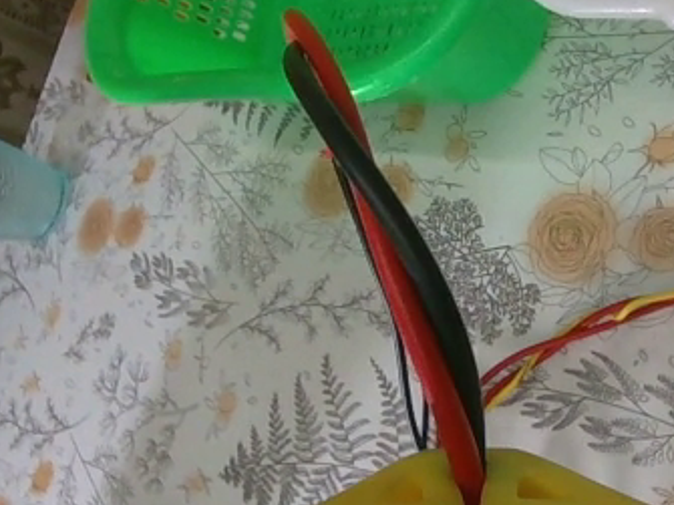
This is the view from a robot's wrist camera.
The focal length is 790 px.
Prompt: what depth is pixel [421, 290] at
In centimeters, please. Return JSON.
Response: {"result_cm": 8}

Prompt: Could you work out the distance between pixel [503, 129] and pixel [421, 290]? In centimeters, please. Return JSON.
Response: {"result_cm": 29}

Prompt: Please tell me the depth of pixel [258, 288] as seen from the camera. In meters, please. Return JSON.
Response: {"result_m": 0.44}

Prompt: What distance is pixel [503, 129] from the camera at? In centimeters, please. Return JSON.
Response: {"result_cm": 36}

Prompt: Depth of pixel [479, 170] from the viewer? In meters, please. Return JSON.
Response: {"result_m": 0.36}

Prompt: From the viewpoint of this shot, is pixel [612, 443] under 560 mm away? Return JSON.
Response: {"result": true}

